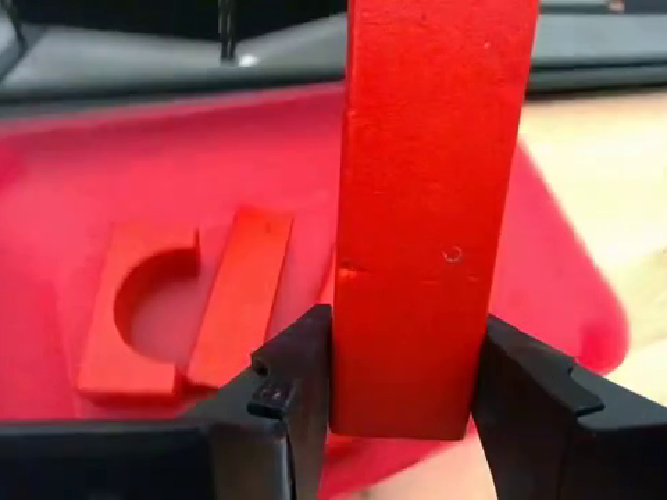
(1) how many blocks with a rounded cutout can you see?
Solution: Just one.
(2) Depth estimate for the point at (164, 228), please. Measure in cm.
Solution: 16.1 cm
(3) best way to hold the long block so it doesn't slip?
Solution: Grip its two opposite sides squarely.
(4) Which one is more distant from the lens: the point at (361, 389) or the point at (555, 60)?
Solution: the point at (555, 60)
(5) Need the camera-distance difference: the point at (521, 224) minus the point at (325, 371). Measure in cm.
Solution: 9.0 cm
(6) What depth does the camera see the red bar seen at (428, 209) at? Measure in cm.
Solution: 7.6 cm
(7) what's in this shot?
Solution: A black gripper holds a long red block upright over a pinkish-red tray with more red blocks in it, including one with a rounded cutout.
